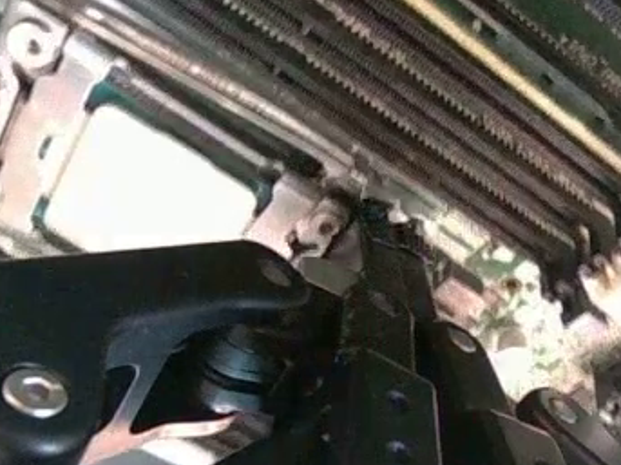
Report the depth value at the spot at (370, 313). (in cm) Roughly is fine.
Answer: Its depth is about 12 cm.
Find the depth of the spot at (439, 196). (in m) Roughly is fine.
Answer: I'd say 0.15 m.
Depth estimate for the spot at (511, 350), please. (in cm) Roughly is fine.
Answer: Looks like 17 cm.
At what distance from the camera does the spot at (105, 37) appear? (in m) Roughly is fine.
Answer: I'd say 0.14 m.
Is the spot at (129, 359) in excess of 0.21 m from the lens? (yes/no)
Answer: no
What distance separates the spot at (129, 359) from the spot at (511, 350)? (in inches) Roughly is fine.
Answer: roughly 4 in
